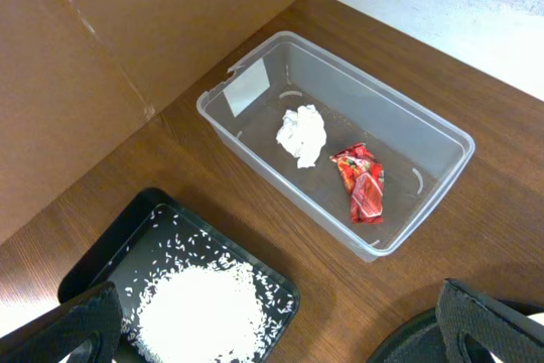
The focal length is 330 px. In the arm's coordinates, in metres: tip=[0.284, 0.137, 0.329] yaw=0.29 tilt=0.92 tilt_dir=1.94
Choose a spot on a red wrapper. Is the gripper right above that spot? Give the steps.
Red wrapper: at (360, 167)
Going straight down, the gripper lands at: (310, 334)
Gap right in the image ≈ 0.074 m
Gap up in the image ≈ 0.202 m
Image right, in the arm's axes = (cos(yaw), sin(yaw)) = (cos(0.29), sin(0.29)) = (0.958, 0.286)
Image up, in the arm's axes = (-sin(yaw), cos(yaw)) = (-0.286, 0.958)
Move = gap right × image right + gap up × image up = 0.074 × (0.958, 0.286) + 0.202 × (-0.286, 0.958) = (0.013, 0.215) m
Target = tip + move = (0.284, 0.137) + (0.013, 0.215) = (0.297, 0.352) m
Distance to move = √(0.013² + 0.215²) = 0.215 m
Lined up (within 0.02 m)? 0.215 ≥ 0.02, so no
